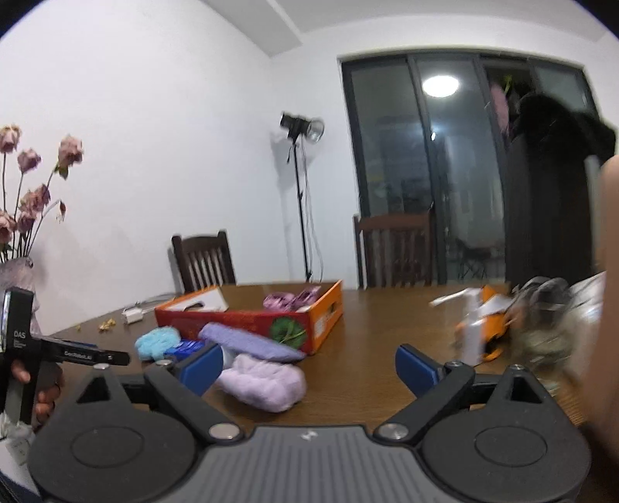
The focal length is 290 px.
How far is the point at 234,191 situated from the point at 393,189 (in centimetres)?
117.7

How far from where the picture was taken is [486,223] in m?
1.853

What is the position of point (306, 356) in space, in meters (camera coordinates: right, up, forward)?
(-0.006, -0.113, 0.419)

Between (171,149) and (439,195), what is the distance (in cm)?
175.4

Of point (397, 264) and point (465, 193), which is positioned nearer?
point (397, 264)

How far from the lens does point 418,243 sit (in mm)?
1421

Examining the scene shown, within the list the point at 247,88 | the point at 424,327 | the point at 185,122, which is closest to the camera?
the point at 424,327

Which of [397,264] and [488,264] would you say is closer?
[397,264]

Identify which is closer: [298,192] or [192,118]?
[192,118]

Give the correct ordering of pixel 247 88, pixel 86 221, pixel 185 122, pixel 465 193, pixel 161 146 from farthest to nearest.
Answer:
pixel 465 193 > pixel 247 88 > pixel 185 122 > pixel 161 146 > pixel 86 221

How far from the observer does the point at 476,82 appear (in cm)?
158.4

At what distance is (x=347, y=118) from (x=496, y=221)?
1379 millimetres

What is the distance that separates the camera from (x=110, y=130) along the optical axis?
78.5 centimetres

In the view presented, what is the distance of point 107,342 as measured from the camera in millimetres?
533

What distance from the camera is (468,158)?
1788 millimetres

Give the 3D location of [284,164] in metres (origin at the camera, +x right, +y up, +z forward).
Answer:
(-0.195, 0.907, 2.115)

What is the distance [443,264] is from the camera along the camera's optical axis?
1.984 metres

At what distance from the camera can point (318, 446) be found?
5.1 centimetres

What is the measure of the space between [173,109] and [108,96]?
0.389 m

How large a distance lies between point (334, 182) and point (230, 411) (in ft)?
6.487

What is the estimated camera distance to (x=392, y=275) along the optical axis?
1514 mm

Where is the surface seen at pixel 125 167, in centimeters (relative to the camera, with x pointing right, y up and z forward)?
(-71.5, 43.7, 88.4)

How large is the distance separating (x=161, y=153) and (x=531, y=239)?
132.1 centimetres
